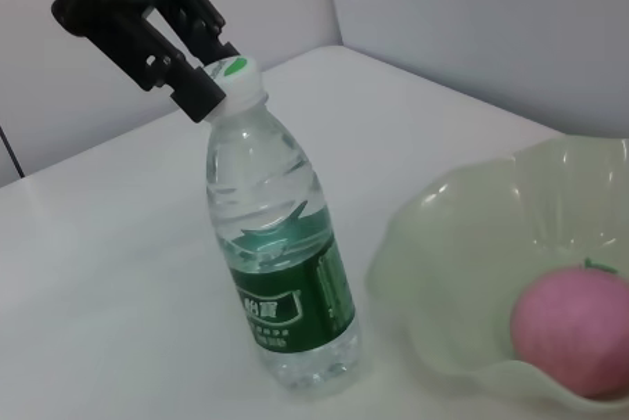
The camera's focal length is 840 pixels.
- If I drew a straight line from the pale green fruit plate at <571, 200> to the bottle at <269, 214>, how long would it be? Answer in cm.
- 20.8 cm
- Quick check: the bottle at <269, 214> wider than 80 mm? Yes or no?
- no
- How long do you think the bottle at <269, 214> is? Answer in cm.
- 18.1 cm
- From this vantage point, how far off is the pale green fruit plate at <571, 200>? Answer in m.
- 0.504 m
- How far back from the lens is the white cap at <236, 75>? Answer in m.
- 0.385 m
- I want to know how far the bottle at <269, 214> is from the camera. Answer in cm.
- 40.9 cm
